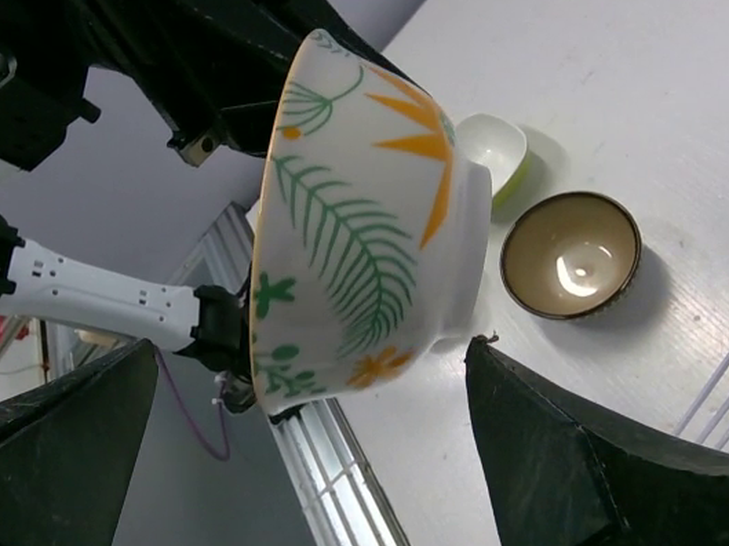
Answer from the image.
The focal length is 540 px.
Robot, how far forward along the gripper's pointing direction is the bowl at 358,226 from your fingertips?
around 8 millimetres
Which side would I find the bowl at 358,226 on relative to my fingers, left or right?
right
